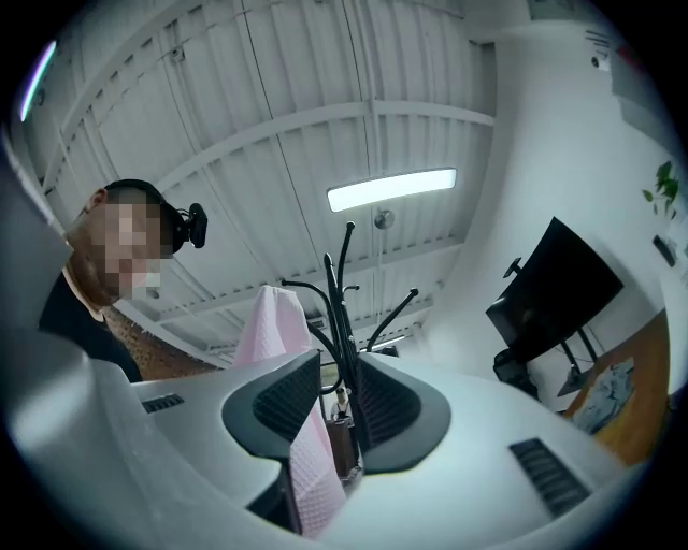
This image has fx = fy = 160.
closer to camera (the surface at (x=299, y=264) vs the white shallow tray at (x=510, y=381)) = not in view
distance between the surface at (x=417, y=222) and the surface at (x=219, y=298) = 3.03 m
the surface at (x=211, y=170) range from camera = 1.06 m
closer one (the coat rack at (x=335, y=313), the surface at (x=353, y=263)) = the coat rack at (x=335, y=313)
